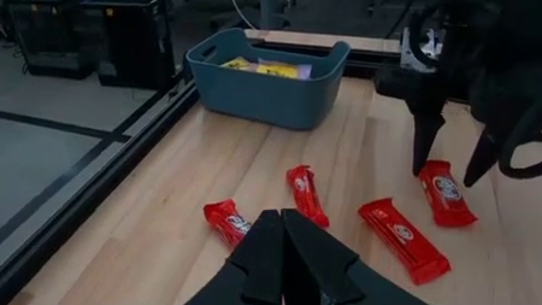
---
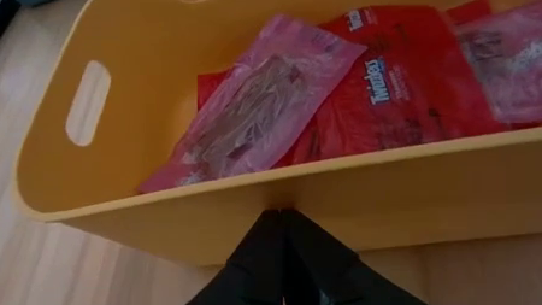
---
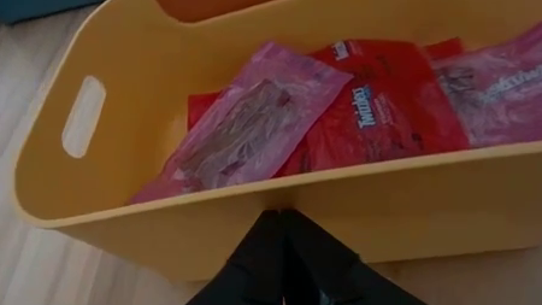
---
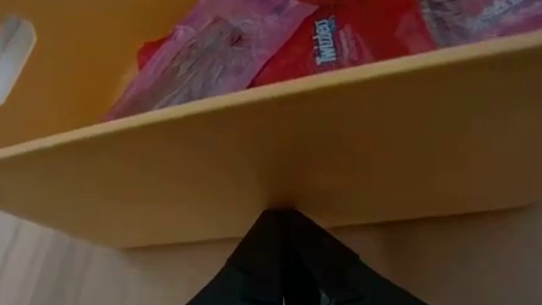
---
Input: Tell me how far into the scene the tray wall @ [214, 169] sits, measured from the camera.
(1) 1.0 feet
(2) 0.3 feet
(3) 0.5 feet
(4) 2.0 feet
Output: 2
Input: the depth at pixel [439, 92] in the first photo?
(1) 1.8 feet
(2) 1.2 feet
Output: 2
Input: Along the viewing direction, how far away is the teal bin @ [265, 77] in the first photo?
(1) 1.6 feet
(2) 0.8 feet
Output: 1
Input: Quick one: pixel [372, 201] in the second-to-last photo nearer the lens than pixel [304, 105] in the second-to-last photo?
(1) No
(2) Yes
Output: 2
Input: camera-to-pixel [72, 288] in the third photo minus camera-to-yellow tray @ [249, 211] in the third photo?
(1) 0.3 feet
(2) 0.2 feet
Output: 1
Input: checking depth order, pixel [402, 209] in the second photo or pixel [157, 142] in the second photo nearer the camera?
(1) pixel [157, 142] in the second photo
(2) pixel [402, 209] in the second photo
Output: 2
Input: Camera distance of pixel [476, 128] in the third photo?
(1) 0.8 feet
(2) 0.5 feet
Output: 2
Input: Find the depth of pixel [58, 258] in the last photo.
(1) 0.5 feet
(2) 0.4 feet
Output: 1
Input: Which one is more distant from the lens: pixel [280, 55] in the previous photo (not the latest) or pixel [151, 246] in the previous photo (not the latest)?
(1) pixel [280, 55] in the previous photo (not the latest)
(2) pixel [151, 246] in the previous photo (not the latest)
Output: 1
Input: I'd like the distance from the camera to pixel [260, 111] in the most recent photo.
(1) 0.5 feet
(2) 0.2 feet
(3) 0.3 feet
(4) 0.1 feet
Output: 2
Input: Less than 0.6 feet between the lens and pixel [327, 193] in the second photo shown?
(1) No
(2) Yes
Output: 2
